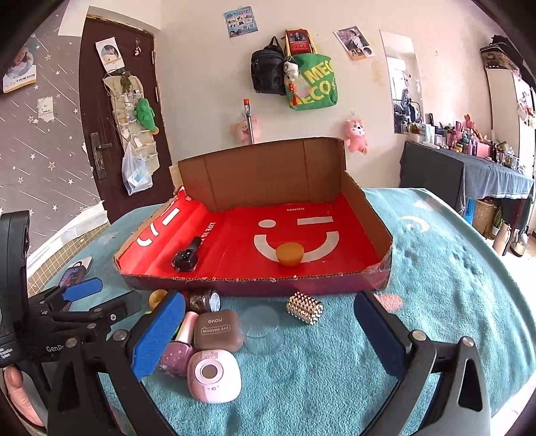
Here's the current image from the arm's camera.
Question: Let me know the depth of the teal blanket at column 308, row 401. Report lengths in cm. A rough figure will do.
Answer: 12 cm

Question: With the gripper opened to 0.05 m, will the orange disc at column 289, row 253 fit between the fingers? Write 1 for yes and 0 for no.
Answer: 1

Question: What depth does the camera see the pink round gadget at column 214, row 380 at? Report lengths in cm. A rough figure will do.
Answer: 13 cm

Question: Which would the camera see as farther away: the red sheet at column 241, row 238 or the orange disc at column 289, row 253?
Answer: The red sheet

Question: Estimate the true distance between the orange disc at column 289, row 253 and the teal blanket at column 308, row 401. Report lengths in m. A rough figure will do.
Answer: 0.18 m

